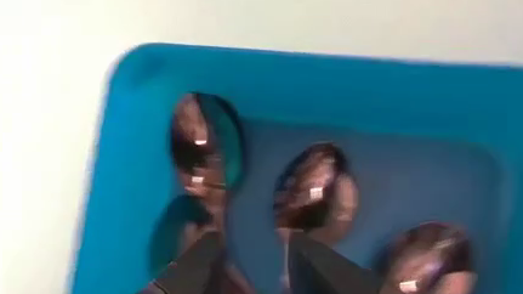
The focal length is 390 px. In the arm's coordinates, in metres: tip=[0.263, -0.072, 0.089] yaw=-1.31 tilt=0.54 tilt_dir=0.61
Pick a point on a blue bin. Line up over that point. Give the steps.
Blue bin: at (101, 176)
Where the gripper would land: (278, 244)
Error right in the picture ~ -0.073 m
Error up in the picture ~ 0.030 m
Picture right, in the arm's axes = (cos(yaw), sin(yaw)) = (cos(-1.31), sin(-1.31)) = (0.258, -0.966)
Picture up, in the arm's axes = (-sin(yaw), cos(yaw)) = (0.966, 0.258)
Move = error right * picture right + error up * picture up = -0.073 * (0.258, -0.966) + 0.030 * (0.966, 0.258) = (0.010, 0.078) m
New position = tip + move = (0.263, -0.072) + (0.010, 0.078) = (0.273, 0.006) m
Distance to move = sqrt(0.010**2 + 0.078**2) = 0.079 m
Lined up already (within 0.02 m)? 0.079 >= 0.02, so no
